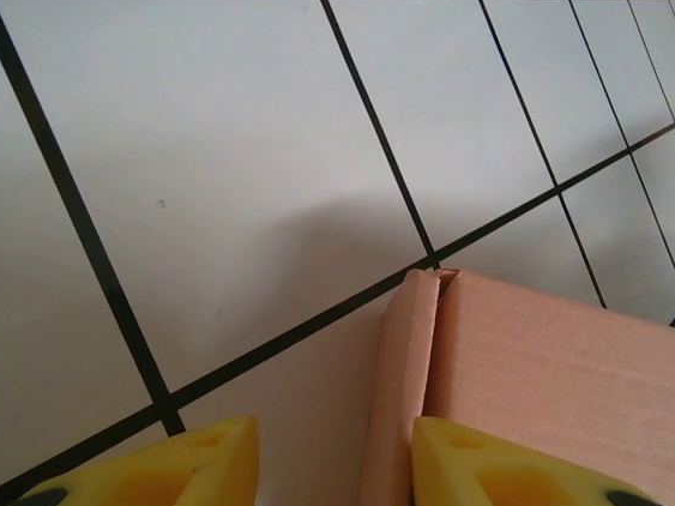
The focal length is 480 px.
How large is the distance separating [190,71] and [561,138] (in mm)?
191

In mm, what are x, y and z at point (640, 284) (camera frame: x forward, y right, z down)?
(258, 164, 17)

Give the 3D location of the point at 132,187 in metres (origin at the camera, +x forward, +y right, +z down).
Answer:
(0.110, -0.048, -0.015)

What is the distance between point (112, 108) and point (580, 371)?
0.125m

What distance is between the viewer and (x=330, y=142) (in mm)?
150

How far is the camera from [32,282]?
0.094 meters

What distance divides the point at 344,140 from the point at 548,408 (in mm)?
97

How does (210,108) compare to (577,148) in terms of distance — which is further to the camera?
(577,148)

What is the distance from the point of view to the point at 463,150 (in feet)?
0.623

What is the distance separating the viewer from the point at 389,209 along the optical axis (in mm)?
158

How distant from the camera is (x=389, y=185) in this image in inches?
6.34

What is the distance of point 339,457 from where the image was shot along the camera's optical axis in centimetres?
12.6

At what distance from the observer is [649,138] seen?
1.029ft

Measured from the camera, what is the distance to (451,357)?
0.321 ft

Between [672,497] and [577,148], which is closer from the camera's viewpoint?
[672,497]

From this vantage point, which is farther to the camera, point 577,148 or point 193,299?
point 577,148

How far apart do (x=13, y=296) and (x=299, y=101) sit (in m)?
0.094

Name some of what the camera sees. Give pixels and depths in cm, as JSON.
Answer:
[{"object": "box", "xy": [570, 361], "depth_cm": 10.7}]
